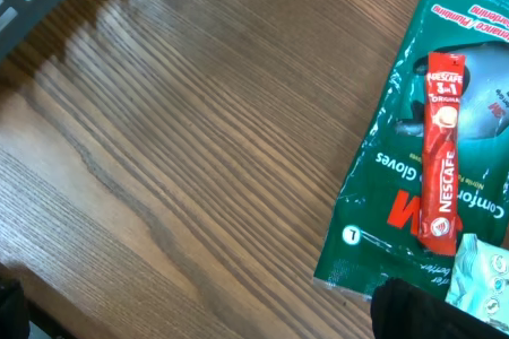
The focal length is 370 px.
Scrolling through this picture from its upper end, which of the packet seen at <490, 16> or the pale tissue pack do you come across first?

the packet

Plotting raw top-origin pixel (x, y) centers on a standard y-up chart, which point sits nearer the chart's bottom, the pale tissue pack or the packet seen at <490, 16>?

the packet

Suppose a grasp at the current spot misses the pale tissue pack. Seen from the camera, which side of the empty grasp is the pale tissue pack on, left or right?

right

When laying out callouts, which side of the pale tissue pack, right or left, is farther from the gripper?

right

